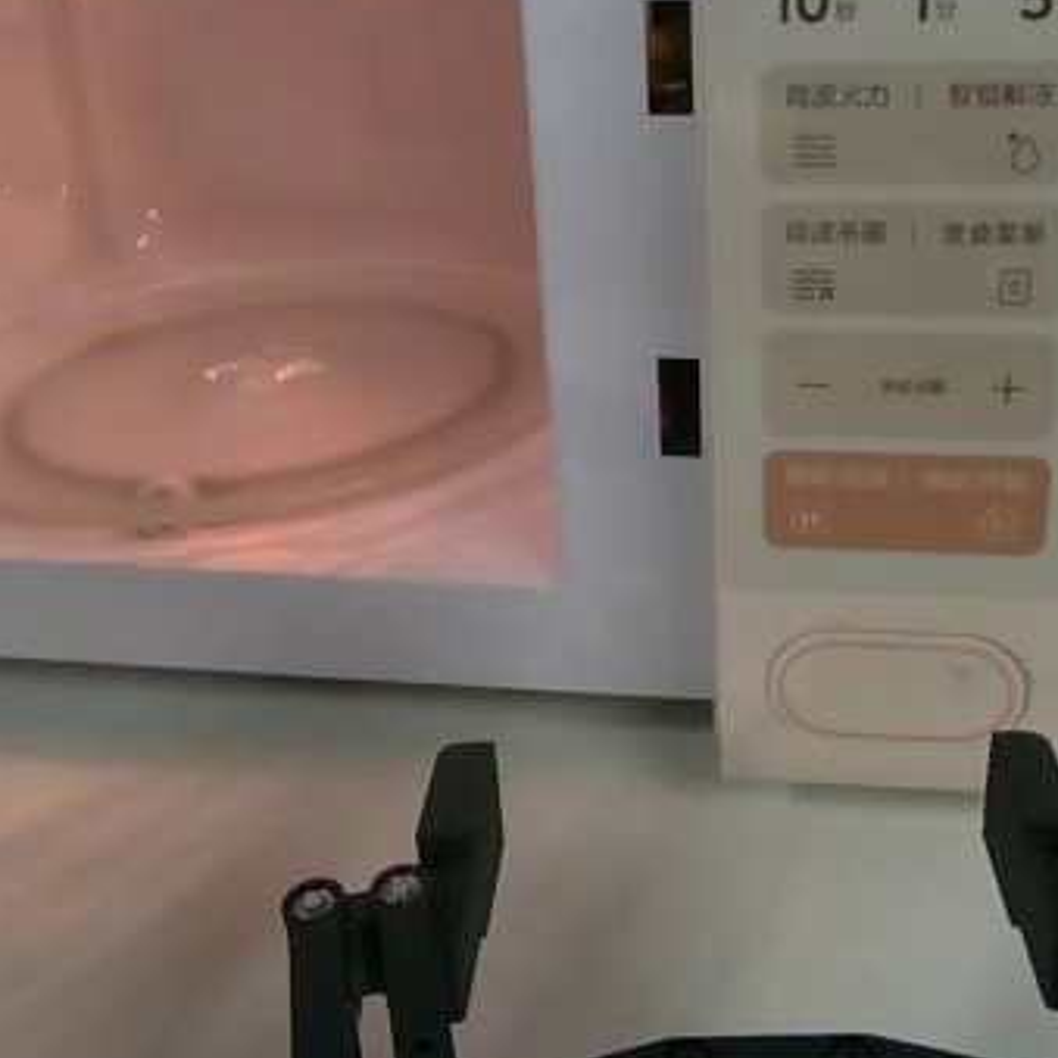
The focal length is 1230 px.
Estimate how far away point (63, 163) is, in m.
0.54
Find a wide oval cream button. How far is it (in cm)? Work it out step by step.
Position in the image: (844, 685)
Endpoints: (766, 680), (1028, 691)
Size in the image = sqrt((1028 - 766)^2 + (691 - 680)^2) = 262 px
Actual size: about 5.8 cm
Depth = focal length * actual size / size in the image = 1230 * 5.8 / 262 = 27.2 cm
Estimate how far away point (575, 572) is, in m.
0.28
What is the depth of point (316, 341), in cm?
47.0
